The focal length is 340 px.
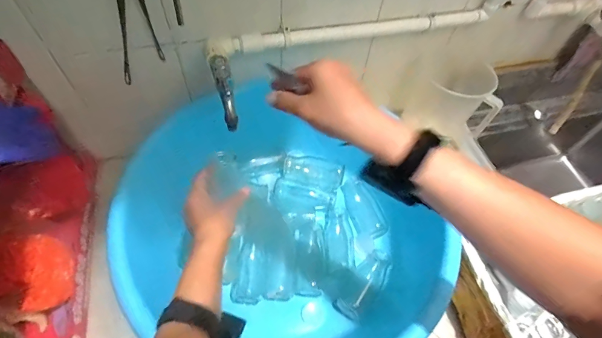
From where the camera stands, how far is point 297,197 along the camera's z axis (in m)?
0.799

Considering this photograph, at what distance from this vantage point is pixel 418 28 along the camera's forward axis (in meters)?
0.700

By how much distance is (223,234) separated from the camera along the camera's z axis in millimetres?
440

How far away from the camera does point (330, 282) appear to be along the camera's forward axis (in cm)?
69.4

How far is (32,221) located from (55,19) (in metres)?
0.360

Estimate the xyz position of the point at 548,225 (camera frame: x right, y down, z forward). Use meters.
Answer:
(0.211, 0.048, 0.292)

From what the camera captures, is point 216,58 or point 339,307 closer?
point 216,58

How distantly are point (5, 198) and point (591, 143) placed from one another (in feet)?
5.155

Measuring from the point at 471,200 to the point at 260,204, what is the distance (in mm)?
517

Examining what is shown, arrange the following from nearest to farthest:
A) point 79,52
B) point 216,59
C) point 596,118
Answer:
point 216,59, point 79,52, point 596,118

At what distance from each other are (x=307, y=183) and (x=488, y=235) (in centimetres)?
52.1

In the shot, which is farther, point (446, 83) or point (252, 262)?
point (446, 83)

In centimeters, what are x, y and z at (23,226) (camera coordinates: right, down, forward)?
(-49.9, 10.4, 61.7)

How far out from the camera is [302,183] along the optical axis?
808 mm

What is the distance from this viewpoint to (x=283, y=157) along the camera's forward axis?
0.830m

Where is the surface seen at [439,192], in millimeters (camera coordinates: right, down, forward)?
(124, 21, 309)

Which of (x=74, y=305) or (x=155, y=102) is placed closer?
(x=74, y=305)

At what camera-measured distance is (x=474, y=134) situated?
89.5cm

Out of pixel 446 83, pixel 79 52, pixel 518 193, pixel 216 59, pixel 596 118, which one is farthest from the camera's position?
pixel 596 118

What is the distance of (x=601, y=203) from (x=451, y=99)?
1.227 feet

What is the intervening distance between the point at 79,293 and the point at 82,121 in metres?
0.341

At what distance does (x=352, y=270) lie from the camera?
69.6cm

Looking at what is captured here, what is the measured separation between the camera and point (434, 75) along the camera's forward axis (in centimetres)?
82.0
